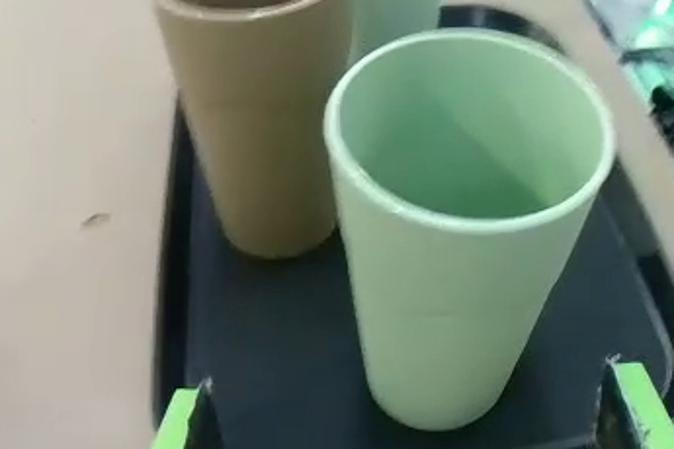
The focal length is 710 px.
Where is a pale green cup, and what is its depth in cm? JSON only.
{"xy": [469, 141], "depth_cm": 26.3}
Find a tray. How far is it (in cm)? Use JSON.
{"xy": [309, 442], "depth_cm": 29.1}
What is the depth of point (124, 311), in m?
0.34
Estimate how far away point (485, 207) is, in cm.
28.0
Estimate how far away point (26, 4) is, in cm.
52.2
